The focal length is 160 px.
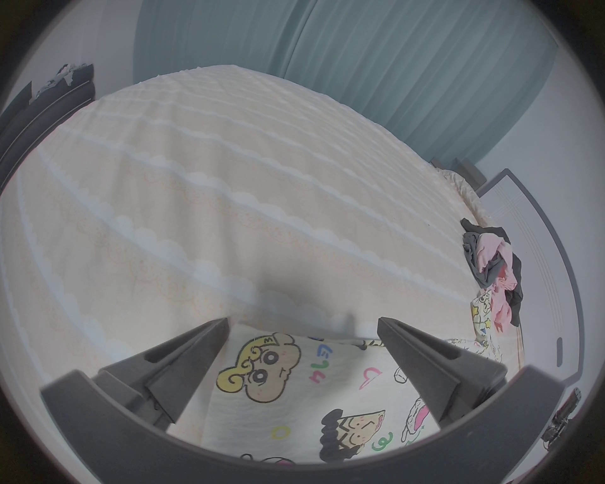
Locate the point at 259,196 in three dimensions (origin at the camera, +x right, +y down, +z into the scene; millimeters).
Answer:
(-41, -45, 156)

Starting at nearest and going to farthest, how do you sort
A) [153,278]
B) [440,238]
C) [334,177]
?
1. [153,278]
2. [334,177]
3. [440,238]

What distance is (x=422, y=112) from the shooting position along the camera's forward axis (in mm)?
805

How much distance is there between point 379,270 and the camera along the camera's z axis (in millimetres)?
166

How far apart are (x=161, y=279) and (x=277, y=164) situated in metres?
0.17

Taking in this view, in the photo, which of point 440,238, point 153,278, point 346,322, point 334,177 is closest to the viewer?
point 153,278

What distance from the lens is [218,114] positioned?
0.22m

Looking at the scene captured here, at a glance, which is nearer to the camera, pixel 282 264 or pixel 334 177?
pixel 282 264

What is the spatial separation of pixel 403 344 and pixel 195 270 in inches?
5.17

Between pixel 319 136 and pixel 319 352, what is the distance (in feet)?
1.15

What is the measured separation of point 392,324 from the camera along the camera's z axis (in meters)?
0.08

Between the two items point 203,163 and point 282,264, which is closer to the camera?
point 282,264

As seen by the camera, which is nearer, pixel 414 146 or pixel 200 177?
pixel 200 177

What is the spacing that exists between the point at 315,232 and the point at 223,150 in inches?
5.91

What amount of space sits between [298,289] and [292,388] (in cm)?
6.9

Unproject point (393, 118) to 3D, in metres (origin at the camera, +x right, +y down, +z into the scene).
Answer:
(0.663, -0.890, 0.905)

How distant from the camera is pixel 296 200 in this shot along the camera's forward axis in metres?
0.17

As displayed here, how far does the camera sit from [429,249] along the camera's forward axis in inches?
9.38

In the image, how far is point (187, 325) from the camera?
8.1 centimetres

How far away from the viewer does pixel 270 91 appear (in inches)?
15.56

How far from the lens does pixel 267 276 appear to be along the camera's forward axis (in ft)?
0.39

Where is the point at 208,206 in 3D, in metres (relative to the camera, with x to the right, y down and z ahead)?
(-0.081, -0.031, 0.128)

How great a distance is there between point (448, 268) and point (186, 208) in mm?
397
